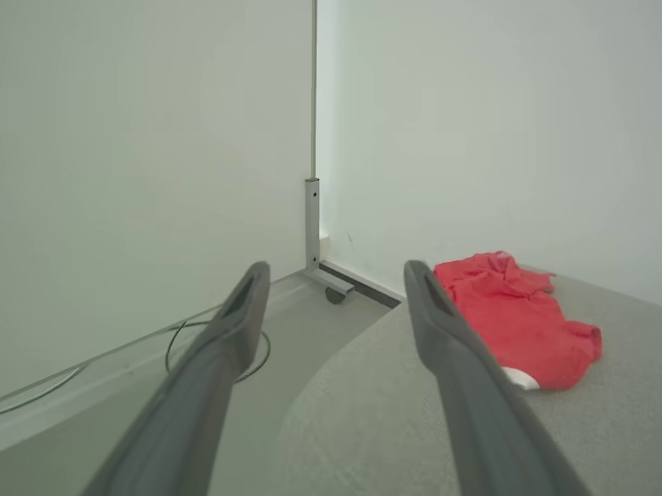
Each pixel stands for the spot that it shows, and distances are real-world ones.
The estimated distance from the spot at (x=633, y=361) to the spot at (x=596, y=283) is 0.38m.
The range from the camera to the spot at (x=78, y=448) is 0.60m.
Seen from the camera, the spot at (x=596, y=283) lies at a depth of 0.66m.
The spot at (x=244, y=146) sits 0.81m from the camera.
